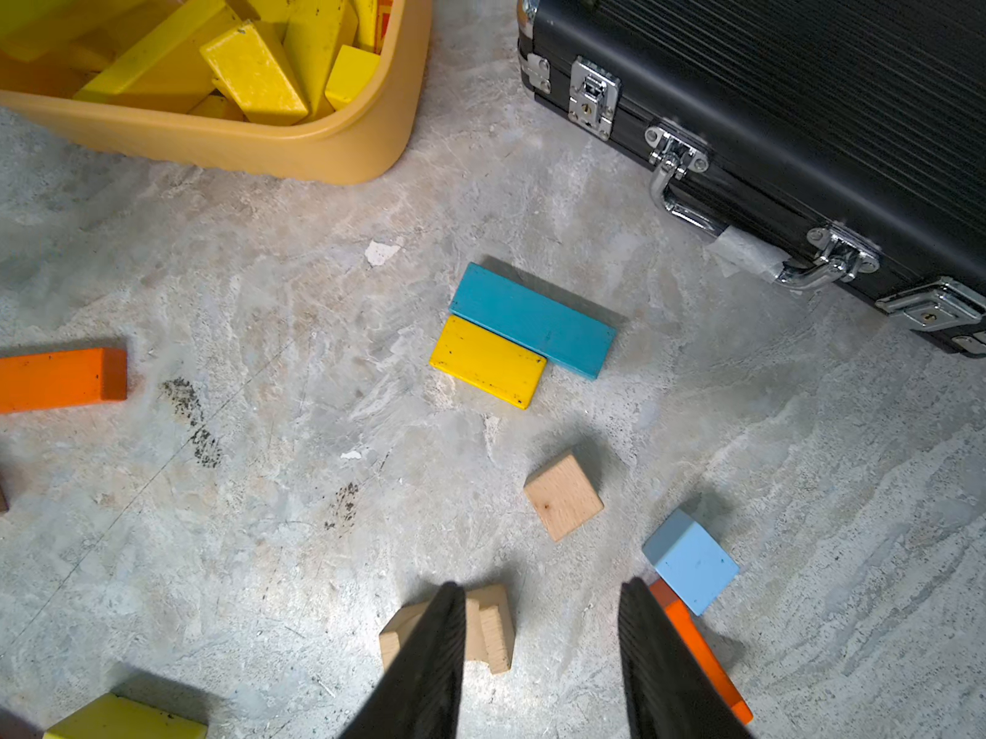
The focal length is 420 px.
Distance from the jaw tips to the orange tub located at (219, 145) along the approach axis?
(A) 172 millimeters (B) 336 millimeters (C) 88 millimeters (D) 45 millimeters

(A)

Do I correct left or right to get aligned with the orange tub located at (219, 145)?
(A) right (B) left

(B)

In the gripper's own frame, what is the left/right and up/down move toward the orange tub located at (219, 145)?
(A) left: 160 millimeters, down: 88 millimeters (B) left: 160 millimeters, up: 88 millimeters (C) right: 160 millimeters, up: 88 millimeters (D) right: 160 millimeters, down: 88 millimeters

(B)

